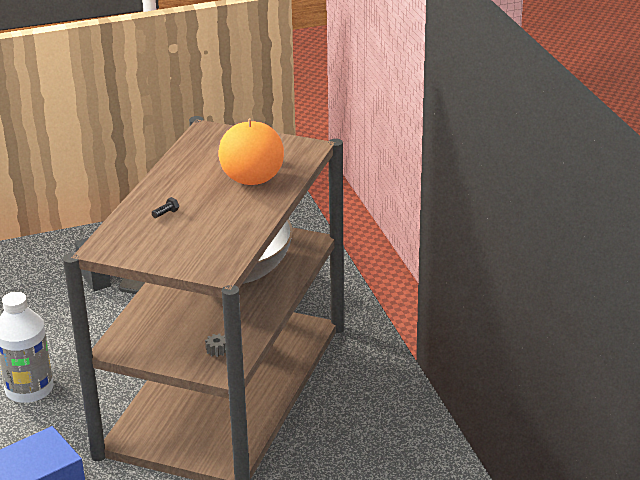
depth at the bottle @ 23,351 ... 1.79 m
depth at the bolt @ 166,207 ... 1.65 m
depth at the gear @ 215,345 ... 1.65 m
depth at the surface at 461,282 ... 2.28 m
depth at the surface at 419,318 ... 2.53 m
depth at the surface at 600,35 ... 4.21 m
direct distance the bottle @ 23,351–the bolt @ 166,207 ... 0.31 m
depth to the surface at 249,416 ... 1.78 m
